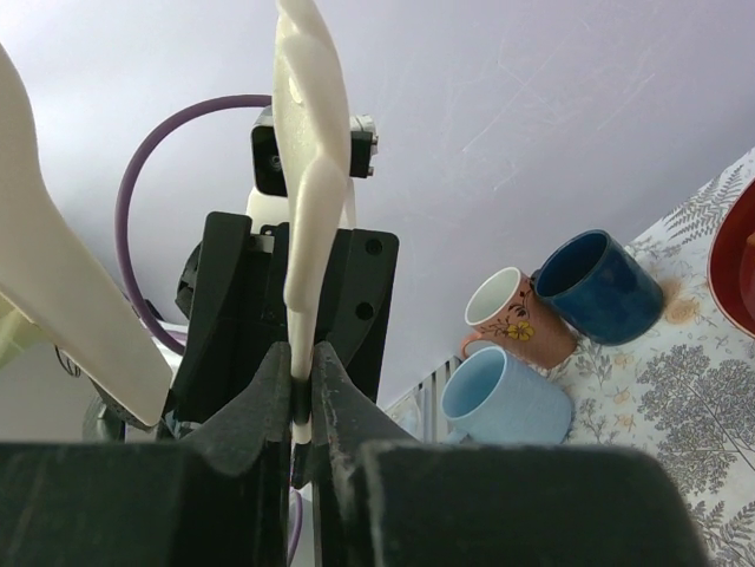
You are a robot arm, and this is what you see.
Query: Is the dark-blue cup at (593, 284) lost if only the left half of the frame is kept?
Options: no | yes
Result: yes
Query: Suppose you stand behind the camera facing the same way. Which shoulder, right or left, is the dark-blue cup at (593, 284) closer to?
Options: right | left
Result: right
